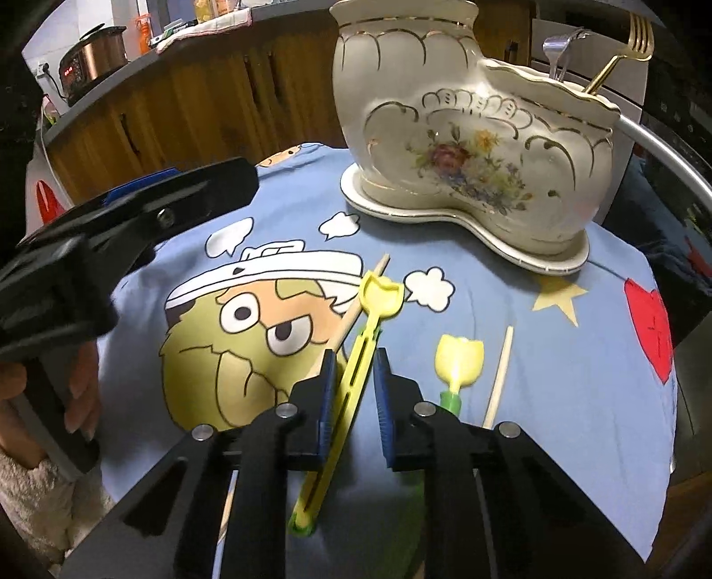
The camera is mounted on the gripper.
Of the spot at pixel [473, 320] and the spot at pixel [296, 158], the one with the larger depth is the spot at pixel [296, 158].
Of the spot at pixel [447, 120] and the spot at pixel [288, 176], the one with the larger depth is the spot at pixel [288, 176].
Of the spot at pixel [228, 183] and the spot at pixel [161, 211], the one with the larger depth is the spot at pixel [228, 183].
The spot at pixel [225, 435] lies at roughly 6 centimeters from the camera.
